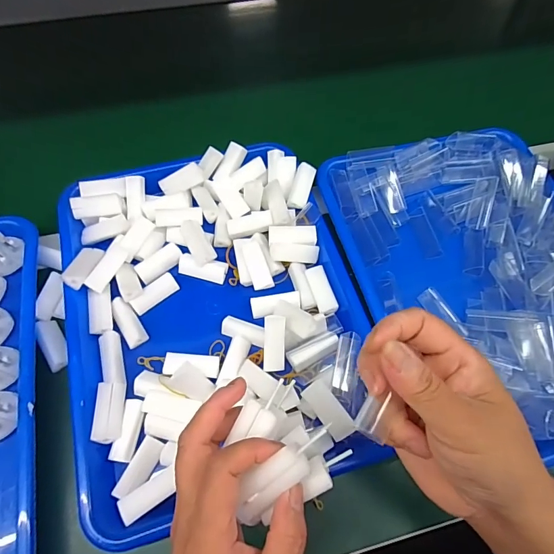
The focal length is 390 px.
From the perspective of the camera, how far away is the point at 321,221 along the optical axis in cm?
38.6

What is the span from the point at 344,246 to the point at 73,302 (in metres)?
0.25

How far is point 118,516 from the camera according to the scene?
10.76 inches

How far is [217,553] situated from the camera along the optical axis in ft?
0.61

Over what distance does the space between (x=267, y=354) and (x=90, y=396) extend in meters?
0.14

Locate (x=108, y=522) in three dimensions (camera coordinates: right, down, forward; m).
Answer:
(-0.116, 0.169, 0.269)

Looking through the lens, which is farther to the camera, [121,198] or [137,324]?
[121,198]

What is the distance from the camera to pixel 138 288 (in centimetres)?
35.5

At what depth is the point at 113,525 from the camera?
26.9 centimetres

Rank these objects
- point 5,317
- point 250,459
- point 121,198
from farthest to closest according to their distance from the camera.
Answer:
point 121,198 → point 5,317 → point 250,459

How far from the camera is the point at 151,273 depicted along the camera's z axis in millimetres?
376

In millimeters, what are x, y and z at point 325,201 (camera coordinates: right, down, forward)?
(50, -78, 405)

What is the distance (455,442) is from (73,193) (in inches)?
15.41

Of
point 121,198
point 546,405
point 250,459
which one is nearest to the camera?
point 250,459

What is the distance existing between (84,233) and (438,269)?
0.36 m

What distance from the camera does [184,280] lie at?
1.243ft

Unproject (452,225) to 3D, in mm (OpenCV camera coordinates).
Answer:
(186, -54, 412)

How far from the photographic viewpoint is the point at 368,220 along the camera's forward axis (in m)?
0.41

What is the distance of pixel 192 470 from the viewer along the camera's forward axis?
8.30 inches

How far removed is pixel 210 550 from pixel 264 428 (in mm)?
63

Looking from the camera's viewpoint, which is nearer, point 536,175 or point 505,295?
point 505,295

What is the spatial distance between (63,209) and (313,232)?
244mm
